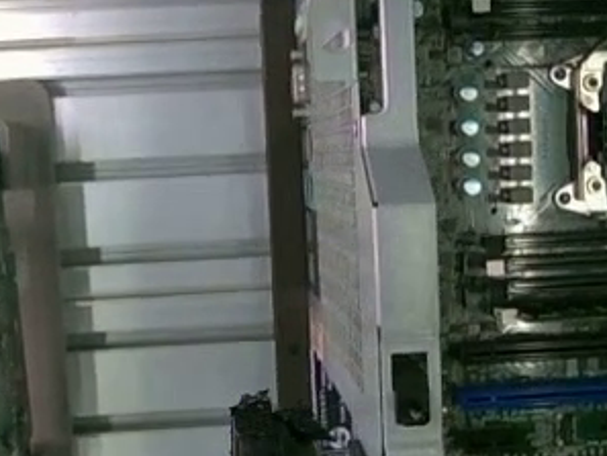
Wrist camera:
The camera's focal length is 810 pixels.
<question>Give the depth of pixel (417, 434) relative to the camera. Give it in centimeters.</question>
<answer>22.0</answer>
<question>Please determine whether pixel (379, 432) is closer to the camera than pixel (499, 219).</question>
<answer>Yes.</answer>
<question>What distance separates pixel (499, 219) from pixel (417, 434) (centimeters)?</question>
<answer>17.4</answer>
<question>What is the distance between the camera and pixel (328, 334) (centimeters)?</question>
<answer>31.1</answer>
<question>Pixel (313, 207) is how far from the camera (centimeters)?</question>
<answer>33.4</answer>
